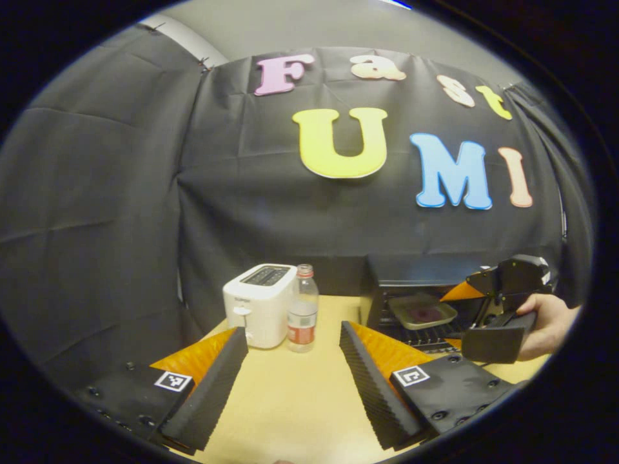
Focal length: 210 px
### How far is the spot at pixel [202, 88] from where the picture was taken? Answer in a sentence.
The distance from the camera to the spot at pixel [202, 88] is 723mm.

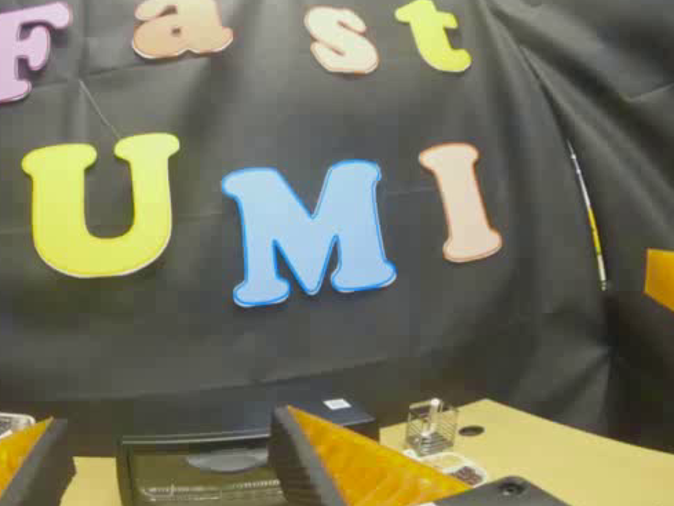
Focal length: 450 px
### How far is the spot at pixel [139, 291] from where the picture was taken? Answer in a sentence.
The distance from the camera to the spot at pixel [139, 291] is 842mm.

